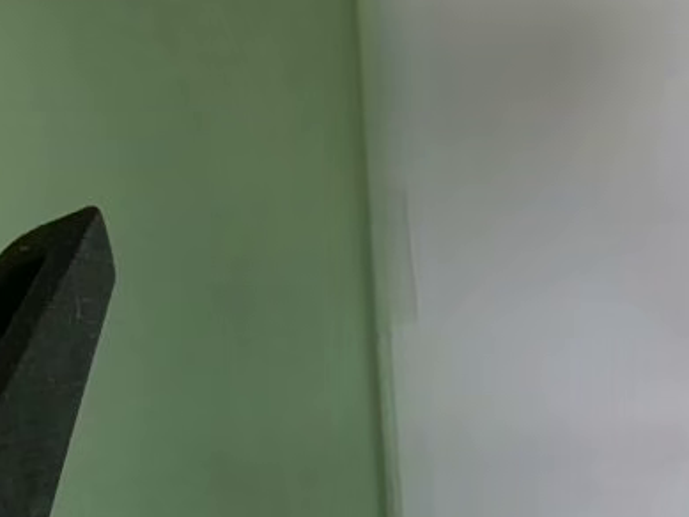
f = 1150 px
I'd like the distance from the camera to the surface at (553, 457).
25.5 cm from the camera.

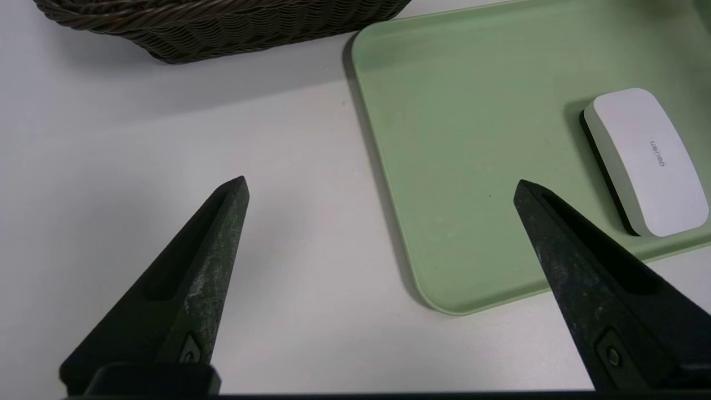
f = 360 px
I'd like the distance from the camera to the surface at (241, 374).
26.6 cm from the camera.

